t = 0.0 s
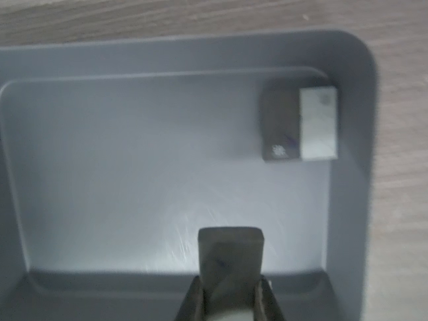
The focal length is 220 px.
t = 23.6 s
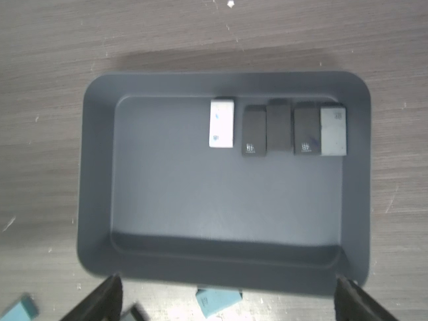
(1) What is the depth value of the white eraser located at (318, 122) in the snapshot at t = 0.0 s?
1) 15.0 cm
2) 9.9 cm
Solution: 1) 15.0 cm
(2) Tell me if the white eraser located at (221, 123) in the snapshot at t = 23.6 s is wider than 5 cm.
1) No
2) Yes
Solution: 1) No
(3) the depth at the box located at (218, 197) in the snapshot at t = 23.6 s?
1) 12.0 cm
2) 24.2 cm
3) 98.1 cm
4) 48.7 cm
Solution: 2) 24.2 cm
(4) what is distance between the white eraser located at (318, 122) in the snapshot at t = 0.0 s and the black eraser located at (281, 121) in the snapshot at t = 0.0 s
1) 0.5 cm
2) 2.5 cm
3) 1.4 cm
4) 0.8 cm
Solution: 2) 2.5 cm
